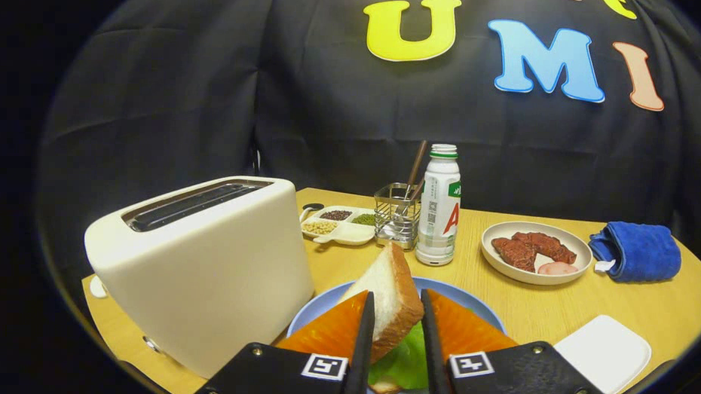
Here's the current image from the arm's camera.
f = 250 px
**Question:** What's the depth of the spot at (381,328) in this frame? Measure in cm.
**Answer:** 11.4

**Question:** How far away does the spot at (566,330) sit from the point where this was shot? Measure in cm.
**Answer:** 15.9

**Question:** How far off is the blue plate at (473,302) from the greens at (404,363)? Measure in cm.
**Answer:** 12.0

**Question:** Please compute the straight-line distance between the spot at (272,168) and the spot at (369,175). Measure in cm.
**Answer:** 40.4

**Question:** Depth reading at the blue plate at (473,302)? Measure in cm.
**Answer:** 22.6

**Question:** Which lies at a shorter distance from the camera: the greens at (404,363) or the spot at (491,278)?
**Answer:** greens at (404,363)

**Question:** How far would I have to move to get from the spot at (381,328) to the spot at (491,278) in a straight line? Measure in cm.
**Answer:** 27.4

**Question:** Which is at a greater distance from the camera, the spot at (240,98) or the spot at (557,61)?
**Answer:** spot at (240,98)

